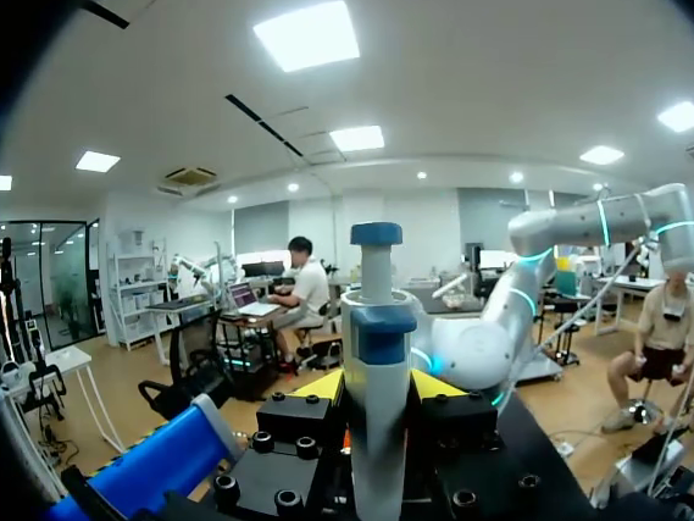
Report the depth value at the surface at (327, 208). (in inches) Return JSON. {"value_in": 219.1}
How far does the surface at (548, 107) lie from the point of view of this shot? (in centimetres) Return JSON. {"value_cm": 171.3}
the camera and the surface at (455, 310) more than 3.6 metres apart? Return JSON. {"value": false}
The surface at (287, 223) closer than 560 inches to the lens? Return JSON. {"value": true}
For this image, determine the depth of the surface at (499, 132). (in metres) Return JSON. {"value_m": 2.553}
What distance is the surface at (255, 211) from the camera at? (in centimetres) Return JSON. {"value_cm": 599.1}
